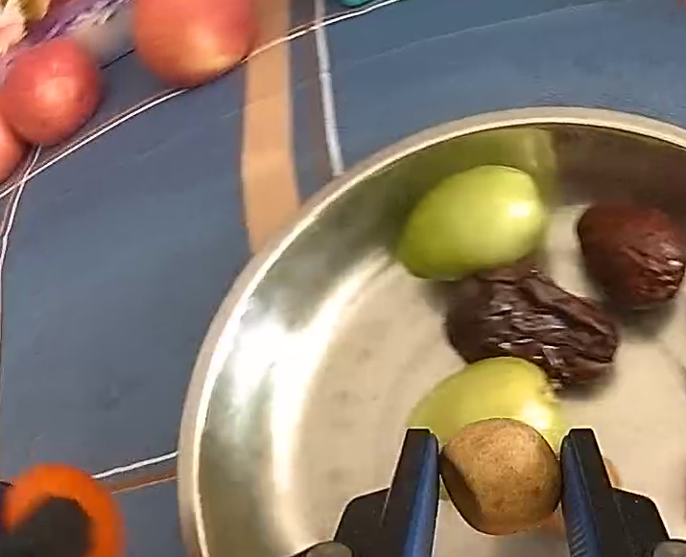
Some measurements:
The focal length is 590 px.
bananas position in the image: Not found.
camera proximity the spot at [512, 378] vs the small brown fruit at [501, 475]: The small brown fruit at [501, 475].
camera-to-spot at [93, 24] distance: 15 in.
